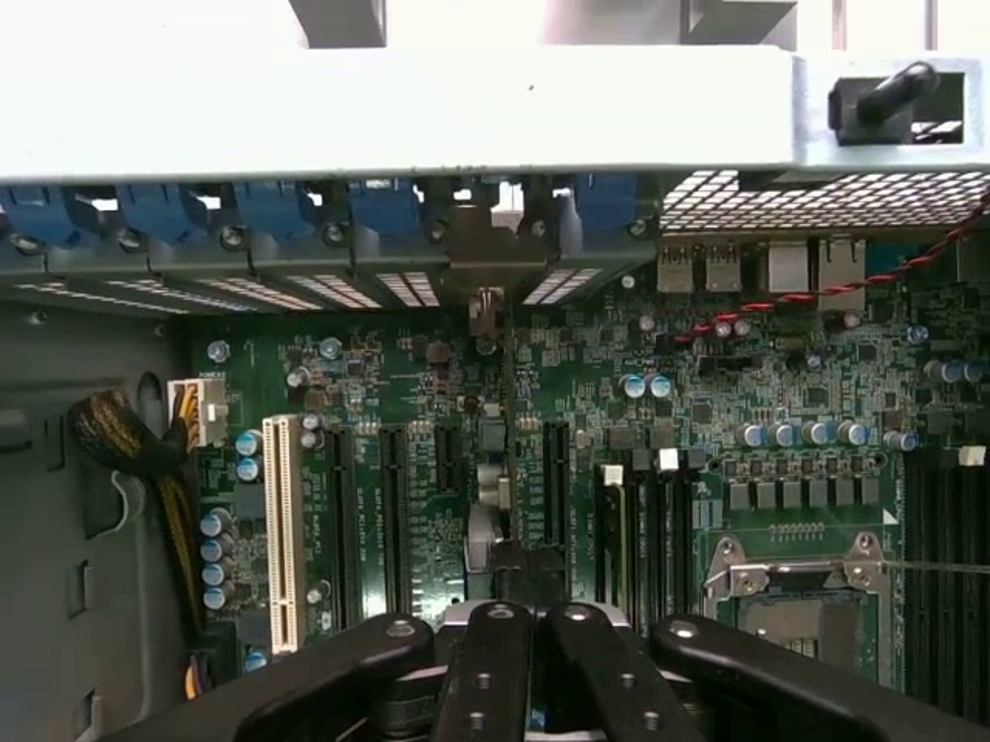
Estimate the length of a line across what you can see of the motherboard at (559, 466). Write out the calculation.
True span: about 27.6 cm
Edges: (200, 453), (909, 479)
Span in the image = sqrt((909 - 200)^2 + (479 - 453)^2) = 709 px
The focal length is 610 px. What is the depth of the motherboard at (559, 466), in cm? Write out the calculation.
Distance = focal length * true span / span in the image = 610 * 27.6 / 709 = 23.7 cm
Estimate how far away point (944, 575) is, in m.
0.238
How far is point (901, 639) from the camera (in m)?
0.241
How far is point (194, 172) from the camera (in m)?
0.080
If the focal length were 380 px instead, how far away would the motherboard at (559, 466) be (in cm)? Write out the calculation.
Distance = focal length * true span / span in the image = 380 * 27.6 / 709 = 14.8 cm
